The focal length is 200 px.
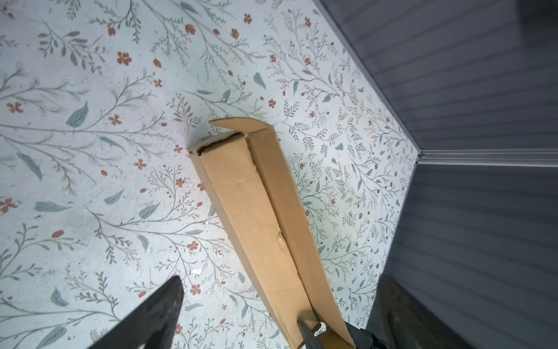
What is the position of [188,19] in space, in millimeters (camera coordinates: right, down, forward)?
(-142, -228, 306)

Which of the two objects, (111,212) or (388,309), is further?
(111,212)

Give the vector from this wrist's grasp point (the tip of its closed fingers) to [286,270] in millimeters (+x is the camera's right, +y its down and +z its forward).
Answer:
(9, 60, 149)

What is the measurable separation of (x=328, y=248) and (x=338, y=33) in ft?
1.67

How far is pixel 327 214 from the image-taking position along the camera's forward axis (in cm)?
50.3

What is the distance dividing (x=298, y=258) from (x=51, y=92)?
1.146 ft

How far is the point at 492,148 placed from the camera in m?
0.62

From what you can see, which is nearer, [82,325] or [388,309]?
[388,309]

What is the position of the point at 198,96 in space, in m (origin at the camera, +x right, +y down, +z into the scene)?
(-0.132, -0.120, 0.322)

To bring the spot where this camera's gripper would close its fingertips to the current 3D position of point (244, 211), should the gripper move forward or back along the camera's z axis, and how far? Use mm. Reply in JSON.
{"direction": "forward", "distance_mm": 113}

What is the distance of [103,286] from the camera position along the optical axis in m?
0.27

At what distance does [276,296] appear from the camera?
23.9 centimetres

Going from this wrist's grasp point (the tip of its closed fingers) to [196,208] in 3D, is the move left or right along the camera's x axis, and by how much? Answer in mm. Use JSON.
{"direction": "left", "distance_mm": 140}

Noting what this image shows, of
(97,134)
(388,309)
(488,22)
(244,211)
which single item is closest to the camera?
(388,309)

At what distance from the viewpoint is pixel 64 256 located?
251mm

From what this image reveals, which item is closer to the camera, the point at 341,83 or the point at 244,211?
the point at 244,211

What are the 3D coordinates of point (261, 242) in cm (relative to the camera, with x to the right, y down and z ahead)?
(-2.0, 7.2, 22.1)

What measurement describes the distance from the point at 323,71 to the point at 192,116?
314 mm

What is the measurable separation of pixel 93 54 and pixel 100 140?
103mm

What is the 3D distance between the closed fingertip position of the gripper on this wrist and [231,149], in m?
0.13

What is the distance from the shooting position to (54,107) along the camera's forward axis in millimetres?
237

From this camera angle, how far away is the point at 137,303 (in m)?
0.30

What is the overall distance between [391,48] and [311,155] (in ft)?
1.07

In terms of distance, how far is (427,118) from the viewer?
638 mm

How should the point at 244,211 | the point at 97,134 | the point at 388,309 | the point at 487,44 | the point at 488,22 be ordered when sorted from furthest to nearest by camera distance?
the point at 487,44
the point at 488,22
the point at 97,134
the point at 244,211
the point at 388,309

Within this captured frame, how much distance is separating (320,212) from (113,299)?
16.15 inches

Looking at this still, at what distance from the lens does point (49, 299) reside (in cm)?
24.6
